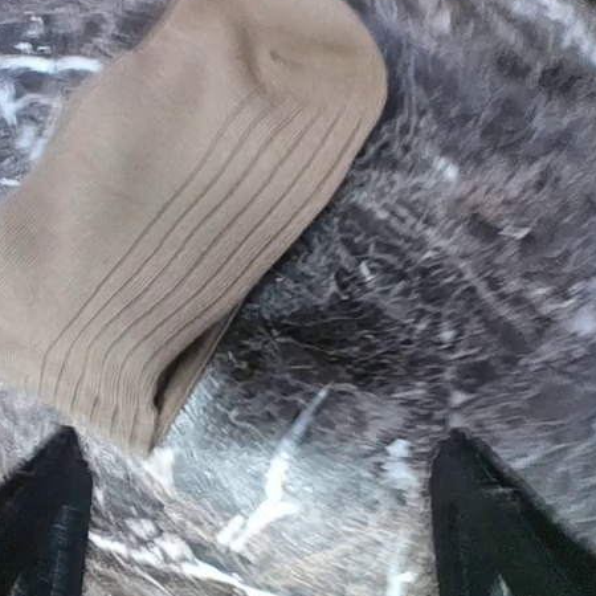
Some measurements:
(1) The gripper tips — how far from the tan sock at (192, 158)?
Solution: 8.5 cm
